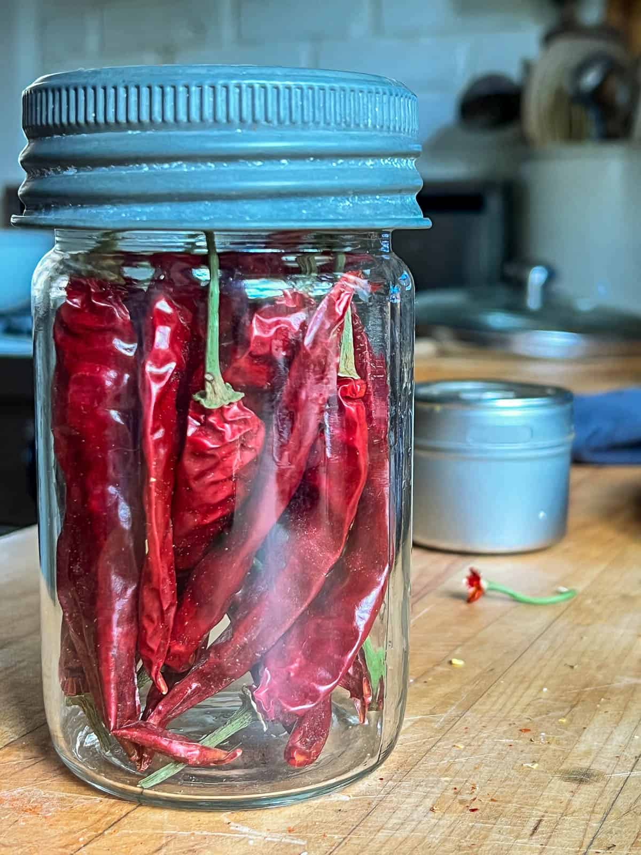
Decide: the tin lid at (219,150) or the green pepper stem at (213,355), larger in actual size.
the tin lid

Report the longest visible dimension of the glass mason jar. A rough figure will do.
6 inches

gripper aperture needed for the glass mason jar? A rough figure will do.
3 inches

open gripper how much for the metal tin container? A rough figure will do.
2 inches

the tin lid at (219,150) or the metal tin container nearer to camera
the tin lid

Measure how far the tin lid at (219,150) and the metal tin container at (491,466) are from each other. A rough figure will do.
9 inches

